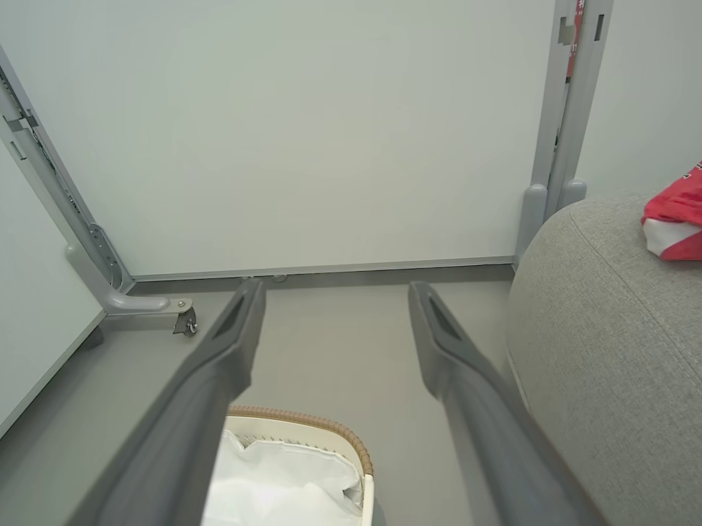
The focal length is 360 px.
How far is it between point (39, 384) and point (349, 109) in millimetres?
812

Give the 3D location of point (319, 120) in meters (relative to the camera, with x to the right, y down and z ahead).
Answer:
(-0.060, -0.267, 0.686)

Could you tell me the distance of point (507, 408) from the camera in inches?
2.69

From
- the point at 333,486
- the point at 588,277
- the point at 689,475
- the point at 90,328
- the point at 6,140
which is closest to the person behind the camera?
the point at 689,475

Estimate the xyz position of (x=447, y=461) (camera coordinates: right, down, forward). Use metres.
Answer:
(0.148, 0.300, 0.526)

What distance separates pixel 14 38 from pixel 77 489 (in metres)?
0.840

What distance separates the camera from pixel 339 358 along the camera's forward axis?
0.728 m

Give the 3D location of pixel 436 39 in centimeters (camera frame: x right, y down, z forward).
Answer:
(13.8, -36.1, 60.4)

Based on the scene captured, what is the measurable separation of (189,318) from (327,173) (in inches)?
18.46

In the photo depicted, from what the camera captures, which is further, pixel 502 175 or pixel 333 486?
pixel 502 175

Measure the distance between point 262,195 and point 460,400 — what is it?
75.8 cm

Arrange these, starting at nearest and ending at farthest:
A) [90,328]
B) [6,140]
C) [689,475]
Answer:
[689,475] → [6,140] → [90,328]

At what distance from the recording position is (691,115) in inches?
24.82

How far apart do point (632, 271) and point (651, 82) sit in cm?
48.2

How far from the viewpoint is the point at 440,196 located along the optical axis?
0.745m

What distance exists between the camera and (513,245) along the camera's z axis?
791 mm

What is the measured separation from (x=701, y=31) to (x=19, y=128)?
3.972ft

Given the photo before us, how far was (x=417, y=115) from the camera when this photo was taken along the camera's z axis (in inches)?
26.31

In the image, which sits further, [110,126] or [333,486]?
[110,126]

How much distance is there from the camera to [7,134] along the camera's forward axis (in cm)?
62.1

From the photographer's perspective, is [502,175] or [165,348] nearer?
[502,175]

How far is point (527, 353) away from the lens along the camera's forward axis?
0.449 meters

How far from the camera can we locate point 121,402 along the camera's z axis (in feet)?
2.263
